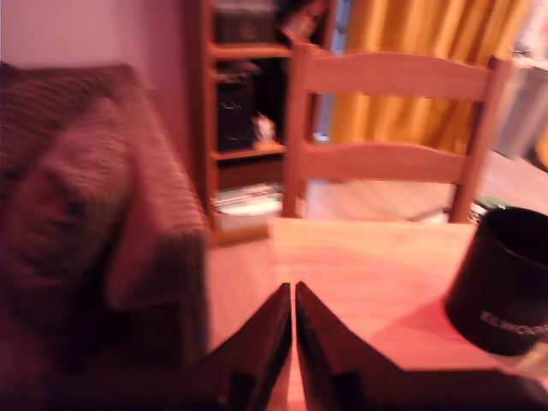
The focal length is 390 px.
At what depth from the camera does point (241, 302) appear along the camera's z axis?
4.334 feet

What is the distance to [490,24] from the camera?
173.5 cm

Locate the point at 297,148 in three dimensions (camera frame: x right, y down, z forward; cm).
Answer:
(3.2, -9.2, 58.9)

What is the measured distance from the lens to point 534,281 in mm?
280

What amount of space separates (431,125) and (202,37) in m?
1.456

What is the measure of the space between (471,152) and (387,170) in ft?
0.437

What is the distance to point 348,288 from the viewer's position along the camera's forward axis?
14.78 inches

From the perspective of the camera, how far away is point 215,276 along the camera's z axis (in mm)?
1410

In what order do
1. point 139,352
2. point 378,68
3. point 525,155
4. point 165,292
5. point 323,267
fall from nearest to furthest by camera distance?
1. point 323,267
2. point 378,68
3. point 165,292
4. point 139,352
5. point 525,155

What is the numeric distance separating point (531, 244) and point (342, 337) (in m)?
0.325

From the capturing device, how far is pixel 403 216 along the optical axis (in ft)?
5.750

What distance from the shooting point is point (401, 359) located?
315mm

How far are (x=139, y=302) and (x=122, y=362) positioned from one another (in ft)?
0.620

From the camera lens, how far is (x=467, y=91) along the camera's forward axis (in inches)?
23.13

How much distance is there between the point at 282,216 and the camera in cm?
63.5

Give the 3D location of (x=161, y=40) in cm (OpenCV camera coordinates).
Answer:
(-36.3, -53.0, 122.4)

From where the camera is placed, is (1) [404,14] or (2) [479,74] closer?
(2) [479,74]

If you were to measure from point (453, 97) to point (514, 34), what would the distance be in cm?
155.9

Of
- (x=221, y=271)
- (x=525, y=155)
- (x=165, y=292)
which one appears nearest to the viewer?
(x=165, y=292)

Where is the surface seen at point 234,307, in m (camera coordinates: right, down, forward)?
(-0.142, 0.334, 1.300)

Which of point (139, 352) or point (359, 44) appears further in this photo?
point (359, 44)

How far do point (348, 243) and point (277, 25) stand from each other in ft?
3.516

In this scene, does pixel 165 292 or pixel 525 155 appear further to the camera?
pixel 525 155
